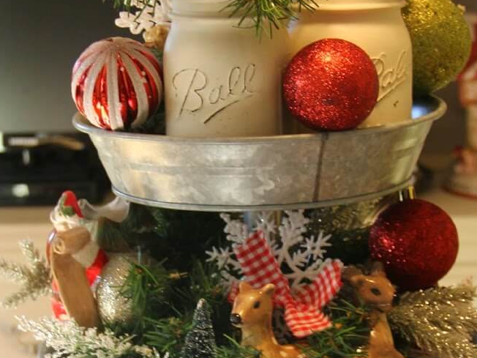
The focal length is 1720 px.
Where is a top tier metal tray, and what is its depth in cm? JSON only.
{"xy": [263, 164], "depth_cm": 112.1}
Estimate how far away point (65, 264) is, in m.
1.23
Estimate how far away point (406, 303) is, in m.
1.27
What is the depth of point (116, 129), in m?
1.17
